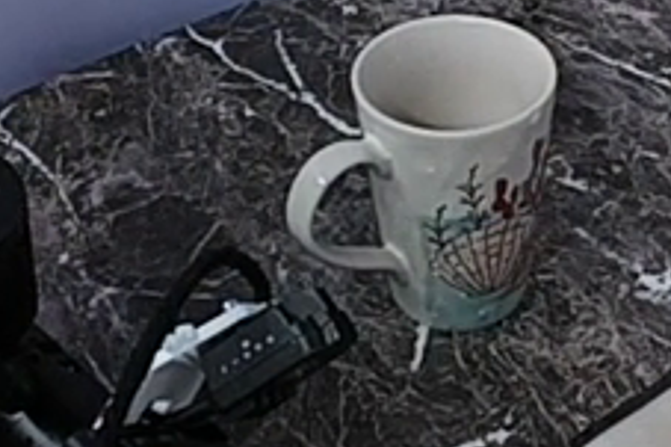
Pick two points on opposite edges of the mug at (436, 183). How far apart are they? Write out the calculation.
Real size ~ 13.2 cm
Edges: (391, 272), (516, 27)
Apparent size = sqrt((516 - 391)**2 + (272 - 27)**2) = 275 px
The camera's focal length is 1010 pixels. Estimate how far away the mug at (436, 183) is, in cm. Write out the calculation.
Depth = focal length * real size / apparent size = 1010 * 13.2 / 275 = 48.5 cm
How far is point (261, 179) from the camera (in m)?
0.61
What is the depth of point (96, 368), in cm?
51.1
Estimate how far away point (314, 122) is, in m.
0.65
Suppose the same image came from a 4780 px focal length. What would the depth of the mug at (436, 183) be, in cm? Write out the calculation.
Depth = focal length * real size / apparent size = 4780 * 13.2 / 275 = 229.4 cm
